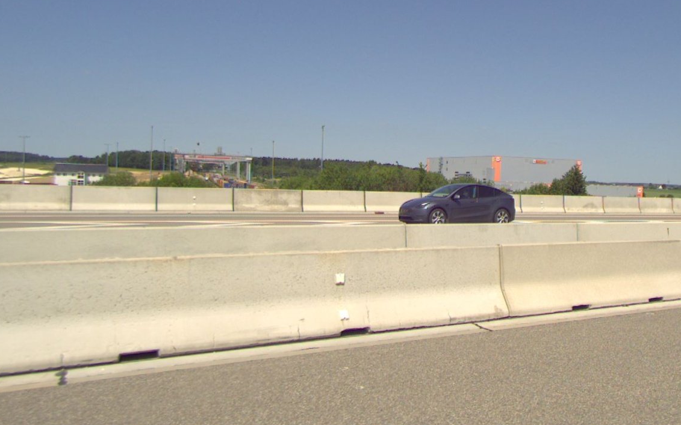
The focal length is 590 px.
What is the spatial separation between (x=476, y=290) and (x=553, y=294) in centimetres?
116

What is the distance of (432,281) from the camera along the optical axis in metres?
6.64

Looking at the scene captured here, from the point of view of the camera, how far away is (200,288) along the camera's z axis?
565 centimetres

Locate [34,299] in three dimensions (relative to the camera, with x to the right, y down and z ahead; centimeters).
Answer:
(-243, 66, 513)

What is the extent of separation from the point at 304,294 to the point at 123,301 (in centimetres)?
163

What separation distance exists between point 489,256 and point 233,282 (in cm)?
303

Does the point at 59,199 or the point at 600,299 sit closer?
the point at 600,299

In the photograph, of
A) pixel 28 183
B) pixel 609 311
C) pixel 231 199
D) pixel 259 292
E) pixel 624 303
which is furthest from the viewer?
pixel 231 199

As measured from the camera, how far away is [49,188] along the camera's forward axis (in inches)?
1103

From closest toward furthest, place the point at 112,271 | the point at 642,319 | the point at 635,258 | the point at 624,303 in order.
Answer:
the point at 112,271 → the point at 642,319 → the point at 624,303 → the point at 635,258

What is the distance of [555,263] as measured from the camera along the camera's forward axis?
7389 millimetres

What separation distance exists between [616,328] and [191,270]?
4364 millimetres

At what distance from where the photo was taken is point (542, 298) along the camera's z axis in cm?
715

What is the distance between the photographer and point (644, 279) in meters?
7.95

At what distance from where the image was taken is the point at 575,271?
296 inches

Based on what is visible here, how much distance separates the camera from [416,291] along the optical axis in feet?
21.4

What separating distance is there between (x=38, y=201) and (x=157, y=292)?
2512 cm

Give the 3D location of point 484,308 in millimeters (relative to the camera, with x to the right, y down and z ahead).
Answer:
(1666, 1070, 6736)

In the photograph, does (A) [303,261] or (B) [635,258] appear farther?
(B) [635,258]

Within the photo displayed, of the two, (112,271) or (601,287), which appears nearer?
(112,271)

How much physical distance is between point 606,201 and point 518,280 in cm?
3594

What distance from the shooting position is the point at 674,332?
5.88 metres

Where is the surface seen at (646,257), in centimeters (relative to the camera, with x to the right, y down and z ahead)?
(441, 63, 809)
